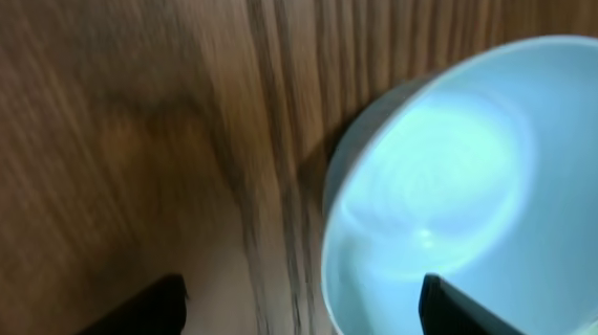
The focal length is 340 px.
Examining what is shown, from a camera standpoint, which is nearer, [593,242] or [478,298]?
[593,242]

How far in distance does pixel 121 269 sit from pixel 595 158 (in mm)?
190

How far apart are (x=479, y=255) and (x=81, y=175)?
173 millimetres

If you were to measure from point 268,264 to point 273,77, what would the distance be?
78 mm

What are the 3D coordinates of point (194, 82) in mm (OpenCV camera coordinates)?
(-36, -30, 118)

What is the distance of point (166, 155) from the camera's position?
4.93 inches

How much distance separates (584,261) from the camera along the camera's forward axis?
0.424ft

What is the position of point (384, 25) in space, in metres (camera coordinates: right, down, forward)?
(0.031, -0.051, 0.121)

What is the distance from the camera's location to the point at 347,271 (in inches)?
5.58

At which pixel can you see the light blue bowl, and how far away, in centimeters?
[471, 170], 14.8 centimeters

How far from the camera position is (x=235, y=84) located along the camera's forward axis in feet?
0.40

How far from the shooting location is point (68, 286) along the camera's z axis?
13.7cm

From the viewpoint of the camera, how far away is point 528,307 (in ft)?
0.46

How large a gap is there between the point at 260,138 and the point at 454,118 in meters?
0.08

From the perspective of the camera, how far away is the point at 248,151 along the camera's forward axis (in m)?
0.13

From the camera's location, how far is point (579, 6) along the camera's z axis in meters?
0.13

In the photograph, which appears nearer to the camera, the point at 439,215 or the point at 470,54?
the point at 470,54
